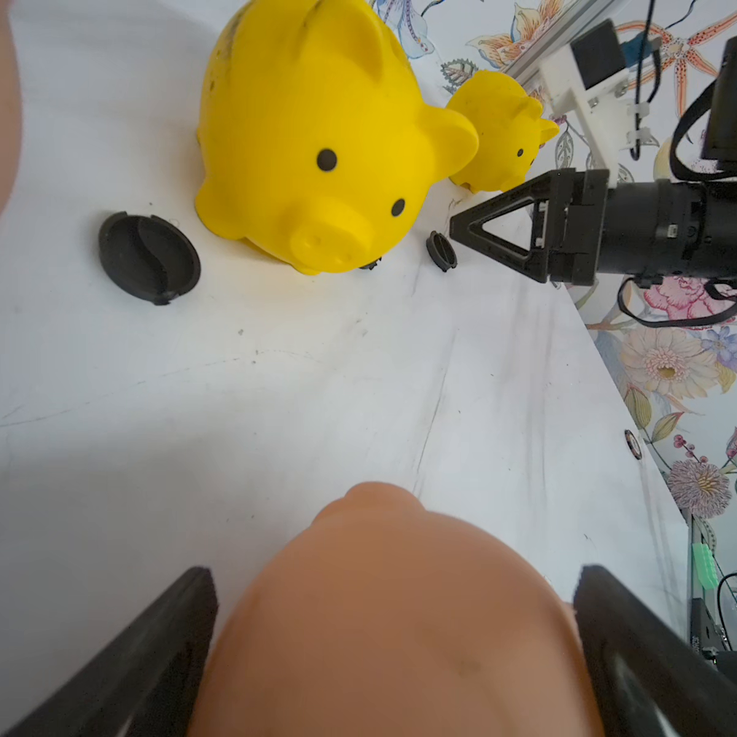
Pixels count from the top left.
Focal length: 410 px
The gripper's vertical error to the yellow piggy bank at pixel (322, 136), expressed in its own frame, is 9 cm up.
The lateral shift required before the jaws line up with the yellow piggy bank at pixel (322, 136) is 3 cm to the left.
Ignoring sideways offset, the yellow piggy bank at pixel (322, 136) is ahead of the fingertips along the tool axis by 10 cm.
